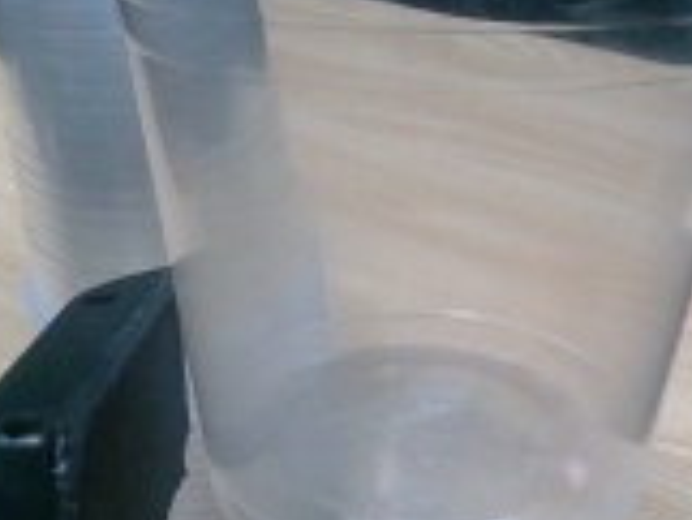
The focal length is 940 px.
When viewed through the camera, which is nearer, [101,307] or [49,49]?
[101,307]

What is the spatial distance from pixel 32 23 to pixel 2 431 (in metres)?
0.12

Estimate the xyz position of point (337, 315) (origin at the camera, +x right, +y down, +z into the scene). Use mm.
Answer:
(-1, 5, 82)

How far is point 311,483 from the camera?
9.1 centimetres

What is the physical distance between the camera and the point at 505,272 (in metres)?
0.08

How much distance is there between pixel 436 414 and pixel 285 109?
0.03 meters

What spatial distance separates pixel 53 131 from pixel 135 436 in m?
0.11

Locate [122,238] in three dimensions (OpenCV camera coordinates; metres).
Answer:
(-0.045, -0.004, 0.189)

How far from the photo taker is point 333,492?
3.55 inches

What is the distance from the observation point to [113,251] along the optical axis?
0.19m

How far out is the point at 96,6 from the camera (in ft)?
0.54

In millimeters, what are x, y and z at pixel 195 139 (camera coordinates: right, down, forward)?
(-13, -10, 79)

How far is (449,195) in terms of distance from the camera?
0.241 ft

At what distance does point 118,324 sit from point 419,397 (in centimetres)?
2.9

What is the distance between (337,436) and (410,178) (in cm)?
2.8

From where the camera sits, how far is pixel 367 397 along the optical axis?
0.280 feet

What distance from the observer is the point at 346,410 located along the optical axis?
0.09 meters

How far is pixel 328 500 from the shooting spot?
9.1 centimetres
